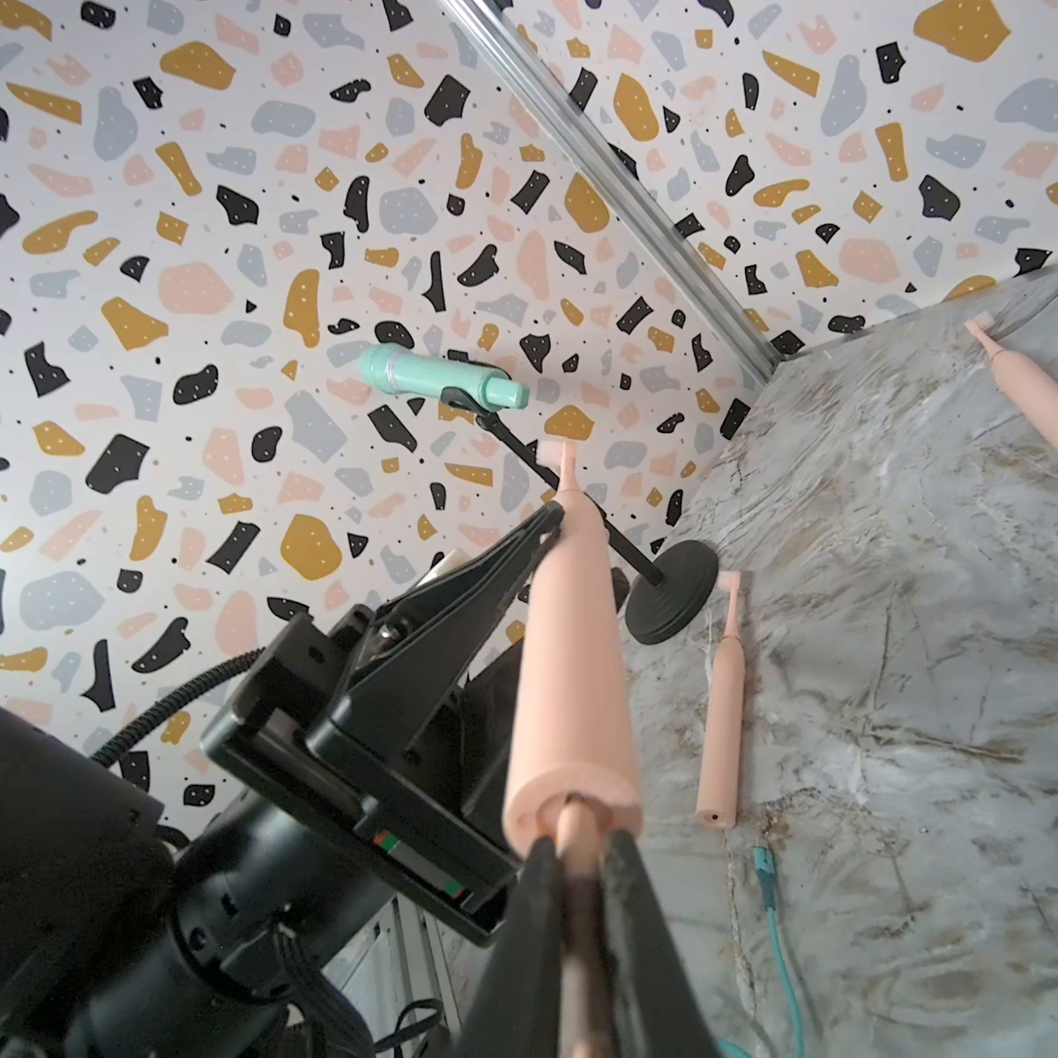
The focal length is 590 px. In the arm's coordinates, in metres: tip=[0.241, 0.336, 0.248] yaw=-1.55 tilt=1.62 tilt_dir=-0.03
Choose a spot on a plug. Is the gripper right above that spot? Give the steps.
Plug: at (578, 815)
Where the gripper would land: (588, 864)
Offset right in the image: about 0.004 m
Offset up in the image: about 0.002 m
Image right, in the arm's axes = (cos(yaw), sin(yaw)) = (cos(-1.55), sin(-1.55)) = (0.021, -1.000)
Image up, in the arm's axes = (-sin(yaw), cos(yaw)) = (1.000, 0.021)
Move = offset right * image right + offset up * image up = 0.004 * (0.021, -1.000) + 0.002 * (1.000, 0.021) = (0.002, -0.004) m
Target = tip + move = (0.241, 0.336) + (0.002, -0.004) = (0.243, 0.332) m
Distance to move = sqrt(0.002^2 + (-0.004)^2) = 0.004 m
Lined up (within 0.02 m)? 0.004 < 0.02, so yes
